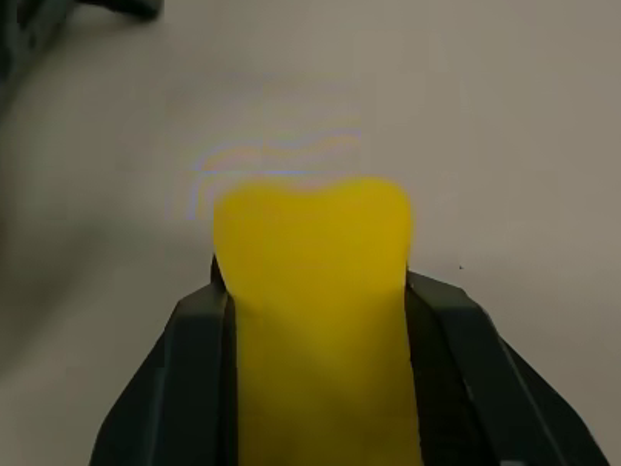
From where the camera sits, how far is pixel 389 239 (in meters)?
0.100

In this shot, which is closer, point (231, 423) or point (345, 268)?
point (231, 423)

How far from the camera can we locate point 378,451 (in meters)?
0.082

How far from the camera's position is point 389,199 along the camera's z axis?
104 millimetres

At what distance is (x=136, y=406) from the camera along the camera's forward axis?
66mm

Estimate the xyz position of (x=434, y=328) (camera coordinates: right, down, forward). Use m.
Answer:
(0.016, 0.012, 0.080)

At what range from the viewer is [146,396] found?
2.62 inches

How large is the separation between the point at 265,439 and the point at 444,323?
0.028 meters

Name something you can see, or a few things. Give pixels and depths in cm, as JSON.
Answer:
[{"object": "eraser", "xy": [318, 385], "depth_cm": 8.4}]

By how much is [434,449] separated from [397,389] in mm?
10

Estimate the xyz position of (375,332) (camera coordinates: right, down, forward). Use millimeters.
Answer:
(9, 15, 89)

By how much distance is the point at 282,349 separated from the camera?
0.085 meters

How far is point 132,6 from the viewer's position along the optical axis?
0.157m

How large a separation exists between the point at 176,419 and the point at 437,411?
0.108 ft

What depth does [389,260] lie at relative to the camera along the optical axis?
0.098 m
